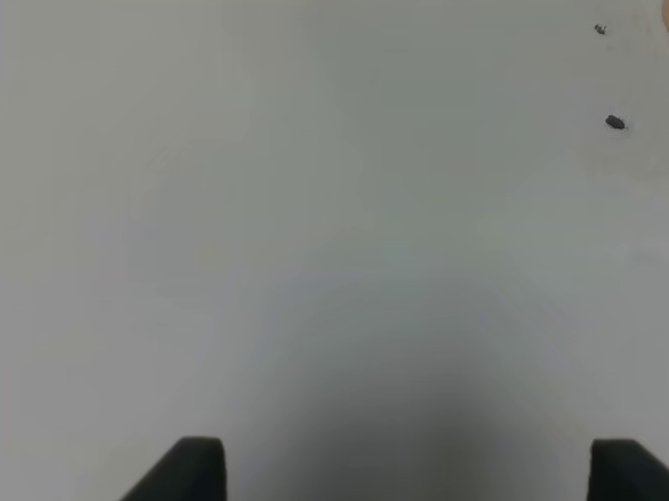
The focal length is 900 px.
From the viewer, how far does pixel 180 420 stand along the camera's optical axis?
1.175ft

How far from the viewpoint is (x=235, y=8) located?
500 mm

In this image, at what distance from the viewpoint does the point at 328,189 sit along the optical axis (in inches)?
16.75

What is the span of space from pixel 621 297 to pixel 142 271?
0.690ft

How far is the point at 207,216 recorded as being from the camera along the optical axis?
416 mm

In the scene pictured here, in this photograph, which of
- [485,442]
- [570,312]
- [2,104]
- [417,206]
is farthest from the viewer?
[2,104]

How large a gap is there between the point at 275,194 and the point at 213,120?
0.057 meters

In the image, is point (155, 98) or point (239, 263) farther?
point (155, 98)

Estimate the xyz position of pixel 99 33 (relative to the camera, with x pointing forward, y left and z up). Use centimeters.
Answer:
(48.8, 12.5, 11.6)

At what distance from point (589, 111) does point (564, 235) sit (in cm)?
8.3

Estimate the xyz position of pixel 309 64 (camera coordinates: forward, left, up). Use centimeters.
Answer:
(47.5, 1.3, 9.8)

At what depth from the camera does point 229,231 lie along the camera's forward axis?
1.351 feet

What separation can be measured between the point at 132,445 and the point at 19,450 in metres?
0.042

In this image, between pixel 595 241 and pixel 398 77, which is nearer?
pixel 595 241

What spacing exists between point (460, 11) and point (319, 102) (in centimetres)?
10.6

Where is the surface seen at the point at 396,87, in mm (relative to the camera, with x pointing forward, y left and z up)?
(465, -32, 85)

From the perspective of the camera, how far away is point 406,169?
0.434 metres

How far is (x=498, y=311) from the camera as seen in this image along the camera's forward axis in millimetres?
387

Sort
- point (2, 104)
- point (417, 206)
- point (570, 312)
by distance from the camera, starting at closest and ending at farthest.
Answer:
point (570, 312), point (417, 206), point (2, 104)

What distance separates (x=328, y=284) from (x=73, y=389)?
11.2 cm

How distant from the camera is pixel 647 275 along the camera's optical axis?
398mm

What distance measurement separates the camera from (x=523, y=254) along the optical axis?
0.404 m
